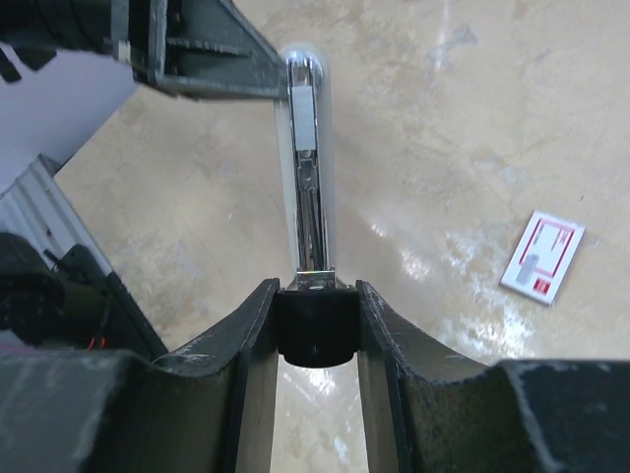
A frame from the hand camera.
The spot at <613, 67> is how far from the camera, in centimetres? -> 34.6
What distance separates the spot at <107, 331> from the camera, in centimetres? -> 41.3
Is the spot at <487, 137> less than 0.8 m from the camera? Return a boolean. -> true
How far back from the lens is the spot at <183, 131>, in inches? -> 19.5
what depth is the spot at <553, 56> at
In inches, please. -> 14.5
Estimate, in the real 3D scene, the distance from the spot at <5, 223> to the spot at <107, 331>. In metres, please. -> 0.283
